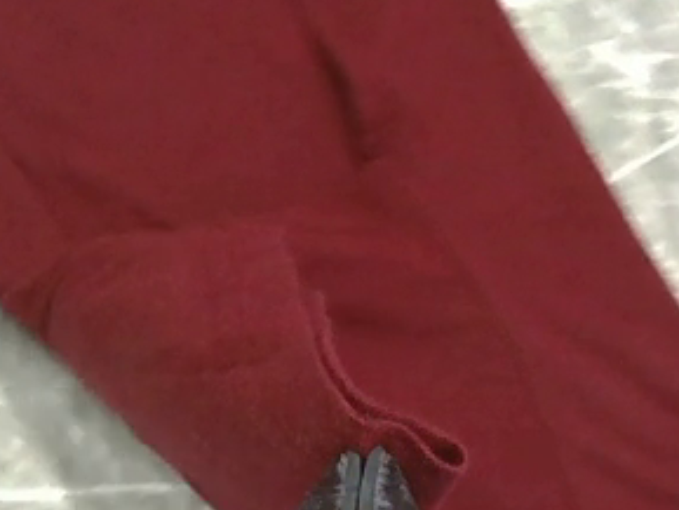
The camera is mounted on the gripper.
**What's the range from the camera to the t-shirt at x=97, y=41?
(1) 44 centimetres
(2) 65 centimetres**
(1)

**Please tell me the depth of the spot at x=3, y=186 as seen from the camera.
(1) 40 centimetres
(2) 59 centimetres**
(1)

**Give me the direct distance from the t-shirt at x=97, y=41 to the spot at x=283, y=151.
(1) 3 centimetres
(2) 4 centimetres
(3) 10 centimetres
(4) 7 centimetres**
(3)

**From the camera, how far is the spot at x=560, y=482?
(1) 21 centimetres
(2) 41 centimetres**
(2)

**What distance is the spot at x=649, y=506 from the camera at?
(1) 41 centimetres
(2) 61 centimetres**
(1)

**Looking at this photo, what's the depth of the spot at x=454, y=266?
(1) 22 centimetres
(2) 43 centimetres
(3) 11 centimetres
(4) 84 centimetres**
(2)

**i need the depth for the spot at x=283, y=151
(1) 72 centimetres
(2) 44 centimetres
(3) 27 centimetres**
(2)

